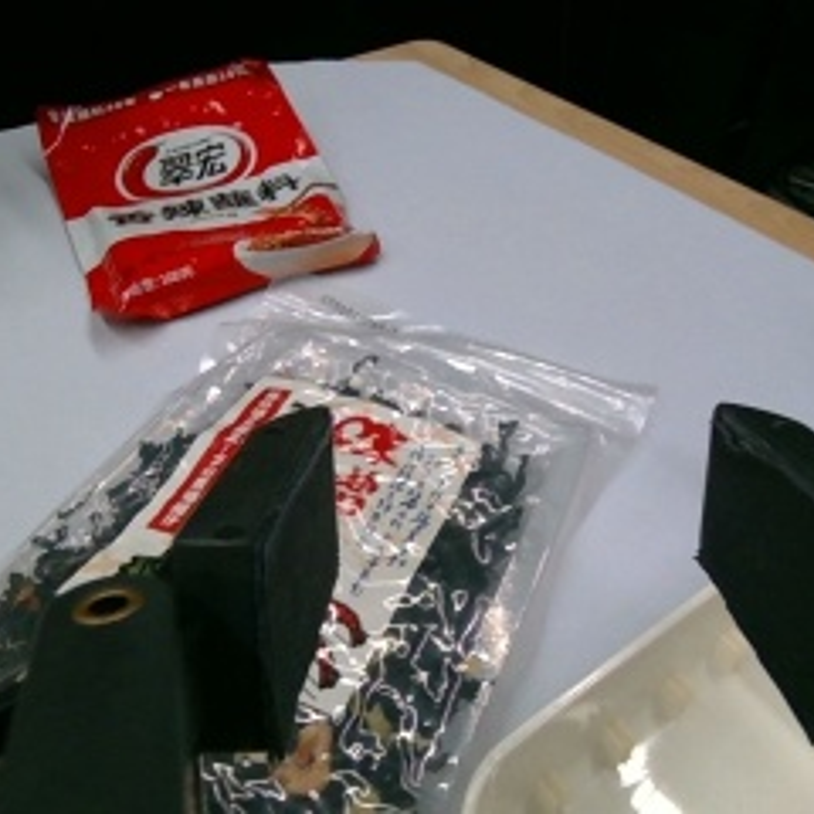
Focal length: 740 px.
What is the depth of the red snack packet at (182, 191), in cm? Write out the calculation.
Actual span ≈ 15.0 cm
Edge pixels: (71, 223), (315, 153)
Span in the image = √((315 − 71)² + (223 − 153)²) = 254 px
Depth = focal length × actual span ÷ span in the image = 740 × 15.0 ÷ 254 = 43.7 cm
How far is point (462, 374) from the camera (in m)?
0.329
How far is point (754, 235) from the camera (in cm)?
43.4
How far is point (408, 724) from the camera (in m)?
0.211
